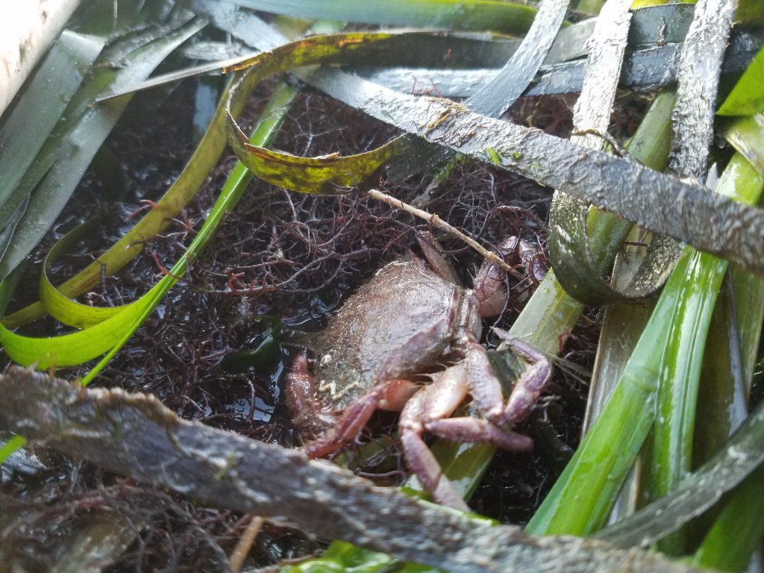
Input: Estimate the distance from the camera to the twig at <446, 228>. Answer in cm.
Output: 16.5 cm
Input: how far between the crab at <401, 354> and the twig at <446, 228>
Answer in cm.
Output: 3.0 cm
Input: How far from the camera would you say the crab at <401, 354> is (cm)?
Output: 15.2 cm
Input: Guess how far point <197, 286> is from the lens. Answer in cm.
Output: 16.5 cm
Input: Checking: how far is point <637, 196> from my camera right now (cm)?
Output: 12.7 cm
